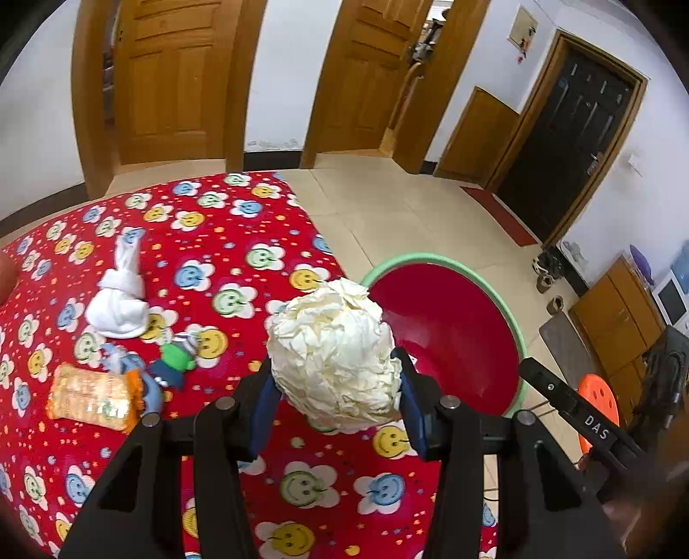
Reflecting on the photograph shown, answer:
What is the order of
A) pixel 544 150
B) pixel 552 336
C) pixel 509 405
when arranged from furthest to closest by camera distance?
1. pixel 544 150
2. pixel 552 336
3. pixel 509 405

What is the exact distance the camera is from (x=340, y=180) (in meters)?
1.551

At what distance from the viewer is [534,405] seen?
826 mm

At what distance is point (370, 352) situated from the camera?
0.091m

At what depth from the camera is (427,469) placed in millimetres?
156

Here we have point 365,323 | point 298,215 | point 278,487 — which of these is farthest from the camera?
point 298,215

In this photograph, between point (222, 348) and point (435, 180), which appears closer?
point (222, 348)

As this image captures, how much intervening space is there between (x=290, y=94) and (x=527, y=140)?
7.199 feet

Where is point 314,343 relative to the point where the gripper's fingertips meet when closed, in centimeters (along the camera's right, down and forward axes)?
(-0.9, -1.6, -4.6)

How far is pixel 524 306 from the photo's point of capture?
4.051 feet

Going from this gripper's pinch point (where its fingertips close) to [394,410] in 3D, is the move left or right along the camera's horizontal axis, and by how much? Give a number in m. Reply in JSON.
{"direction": "right", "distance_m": 0.020}

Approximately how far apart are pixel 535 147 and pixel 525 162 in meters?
0.202

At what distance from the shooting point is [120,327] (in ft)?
0.500

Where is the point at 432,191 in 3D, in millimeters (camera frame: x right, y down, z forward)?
(684, -696, 1812)

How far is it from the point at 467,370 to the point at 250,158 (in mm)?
1469

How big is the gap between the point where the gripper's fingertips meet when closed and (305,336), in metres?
0.051

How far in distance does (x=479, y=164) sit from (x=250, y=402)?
2.664 m

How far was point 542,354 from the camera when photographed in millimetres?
1037

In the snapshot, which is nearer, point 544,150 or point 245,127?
point 245,127

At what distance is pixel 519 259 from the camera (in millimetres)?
1556

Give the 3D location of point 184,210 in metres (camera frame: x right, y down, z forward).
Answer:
(-0.190, -0.090, 0.271)

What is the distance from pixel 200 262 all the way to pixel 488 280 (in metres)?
1.408

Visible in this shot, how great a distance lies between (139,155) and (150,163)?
10.0 centimetres

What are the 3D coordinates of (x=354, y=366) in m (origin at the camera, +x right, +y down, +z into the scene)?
(0.004, 0.027, 0.087)

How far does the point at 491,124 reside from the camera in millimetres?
1678

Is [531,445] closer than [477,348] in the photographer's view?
Yes

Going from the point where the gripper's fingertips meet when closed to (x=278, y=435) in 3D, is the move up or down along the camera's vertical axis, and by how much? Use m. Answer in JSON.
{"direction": "down", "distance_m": 0.067}
